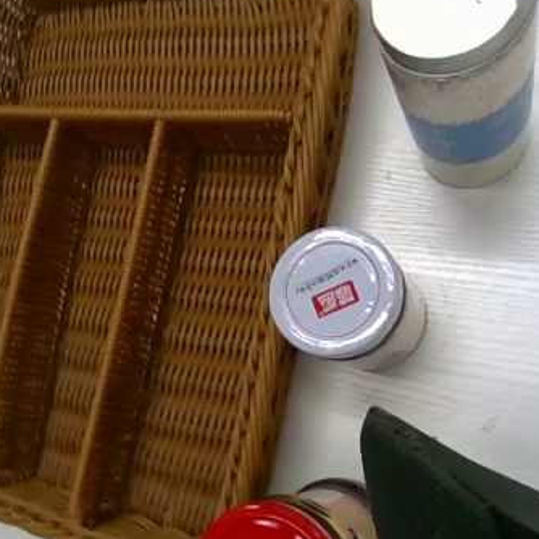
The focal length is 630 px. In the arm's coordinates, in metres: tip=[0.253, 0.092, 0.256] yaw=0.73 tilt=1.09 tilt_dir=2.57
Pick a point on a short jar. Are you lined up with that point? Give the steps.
Short jar: pixel (344, 300)
Where the gripper would land if it went straight down: (379, 428)
Offset right in the image ≈ 0.004 m
Offset up in the image ≈ 0.057 m
Image right, in the arm's axes = (cos(yaw), sin(yaw)) = (cos(0.73), sin(0.73)) = (0.745, 0.667)
Image up, in the arm's axes = (-sin(yaw), cos(yaw)) = (-0.667, 0.745)
Move = offset right * image right + offset up * image up = 0.004 * (0.745, 0.667) + 0.057 * (-0.667, 0.745) = (-0.035, 0.045) m
Goal = tip + move = (0.253, 0.092) + (-0.035, 0.045) = (0.218, 0.137) m
Distance to move = sqrt((-0.035)^2 + 0.045^2) = 0.057 m
Lined up (within 0.02 m)? 0.057 >= 0.02, so no
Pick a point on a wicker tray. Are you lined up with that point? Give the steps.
Wicker tray: pixel (146, 126)
Where the gripper would land if it went straight down: (379, 428)
Offset right in the image ≈ -0.129 m
Offset up in the image ≈ 0.190 m
Image right, in the arm's axes = (cos(yaw), sin(yaw)) = (cos(0.73), sin(0.73)) = (0.745, 0.667)
Image up, in the arm's axes = (-sin(yaw), cos(yaw)) = (-0.667, 0.745)
Move = offset right * image right + offset up * image up = -0.129 * (0.745, 0.667) + 0.190 * (-0.667, 0.745) = (-0.223, 0.056) m
Goal = tip + move = (0.253, 0.092) + (-0.223, 0.056) = (0.030, 0.148) m
Distance to move = sqrt((-0.223)^2 + 0.056^2) = 0.230 m
Lined up (within 0.02 m)? 0.230 >= 0.02, so no
